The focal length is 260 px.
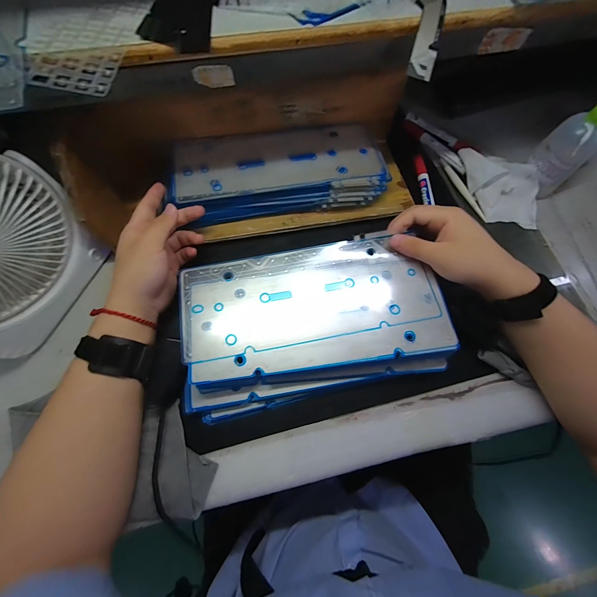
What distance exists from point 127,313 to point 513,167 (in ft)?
1.847

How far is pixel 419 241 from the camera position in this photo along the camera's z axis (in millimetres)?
301

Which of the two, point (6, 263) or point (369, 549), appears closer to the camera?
point (6, 263)

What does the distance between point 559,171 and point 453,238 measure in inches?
10.15

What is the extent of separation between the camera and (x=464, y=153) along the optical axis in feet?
1.377

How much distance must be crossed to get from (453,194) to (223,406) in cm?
46.2

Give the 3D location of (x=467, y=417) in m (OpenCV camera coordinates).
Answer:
(0.199, 0.140, 0.312)

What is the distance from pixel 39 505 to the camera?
21.2cm

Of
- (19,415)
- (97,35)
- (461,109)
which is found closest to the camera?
(97,35)

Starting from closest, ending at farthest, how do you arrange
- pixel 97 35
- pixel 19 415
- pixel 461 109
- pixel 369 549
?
pixel 97 35 → pixel 19 415 → pixel 369 549 → pixel 461 109

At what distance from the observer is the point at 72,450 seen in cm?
23.3

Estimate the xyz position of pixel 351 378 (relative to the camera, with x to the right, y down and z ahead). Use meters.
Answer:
(0.060, 0.091, 0.301)

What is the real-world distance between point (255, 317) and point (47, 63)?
26.8 cm

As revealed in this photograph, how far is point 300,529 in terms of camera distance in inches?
14.64

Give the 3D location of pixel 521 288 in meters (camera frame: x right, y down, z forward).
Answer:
(0.226, -0.010, 0.267)

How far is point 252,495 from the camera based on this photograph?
278 mm

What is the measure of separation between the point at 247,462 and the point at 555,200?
1.962 feet

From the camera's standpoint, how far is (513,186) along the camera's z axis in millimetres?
409

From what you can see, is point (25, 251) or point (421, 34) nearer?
point (421, 34)

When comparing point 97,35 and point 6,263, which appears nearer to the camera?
point 97,35

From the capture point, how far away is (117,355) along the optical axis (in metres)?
0.256

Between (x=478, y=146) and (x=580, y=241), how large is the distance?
0.250 m

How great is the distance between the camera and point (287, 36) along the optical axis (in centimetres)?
23.0
